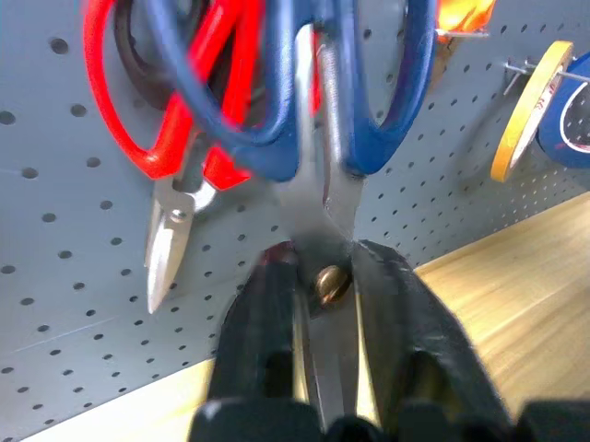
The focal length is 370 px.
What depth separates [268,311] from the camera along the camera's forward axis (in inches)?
2.75

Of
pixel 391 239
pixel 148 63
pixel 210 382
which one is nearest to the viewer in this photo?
pixel 210 382

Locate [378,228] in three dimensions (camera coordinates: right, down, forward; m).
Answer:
(0.070, 0.005, 0.307)

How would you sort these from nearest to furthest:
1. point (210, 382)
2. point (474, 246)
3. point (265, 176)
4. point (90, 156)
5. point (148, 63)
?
point (210, 382), point (265, 176), point (148, 63), point (90, 156), point (474, 246)

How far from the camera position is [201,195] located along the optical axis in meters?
0.170

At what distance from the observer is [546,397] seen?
0.978 ft

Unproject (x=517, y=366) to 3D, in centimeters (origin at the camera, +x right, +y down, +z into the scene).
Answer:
(19.7, 12.8, 31.8)

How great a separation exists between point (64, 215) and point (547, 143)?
14.67 inches

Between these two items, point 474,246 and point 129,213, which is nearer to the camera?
point 129,213

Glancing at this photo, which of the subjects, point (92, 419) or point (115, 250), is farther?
point (92, 419)

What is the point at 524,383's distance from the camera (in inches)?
12.08

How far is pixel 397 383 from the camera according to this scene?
0.070 m

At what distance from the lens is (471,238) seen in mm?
415

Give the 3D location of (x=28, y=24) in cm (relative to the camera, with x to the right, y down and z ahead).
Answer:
(-9.1, -6.8, 12.3)

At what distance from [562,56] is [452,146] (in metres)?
0.091

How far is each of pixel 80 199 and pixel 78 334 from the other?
4.02 inches

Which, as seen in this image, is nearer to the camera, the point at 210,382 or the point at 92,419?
the point at 210,382

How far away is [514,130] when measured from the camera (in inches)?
10.90

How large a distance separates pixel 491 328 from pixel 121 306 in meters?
0.323

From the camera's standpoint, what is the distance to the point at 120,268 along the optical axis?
8.09 inches

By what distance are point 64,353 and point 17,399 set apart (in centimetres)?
4.6

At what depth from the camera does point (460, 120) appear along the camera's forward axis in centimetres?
27.5

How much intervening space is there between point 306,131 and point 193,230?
0.471ft
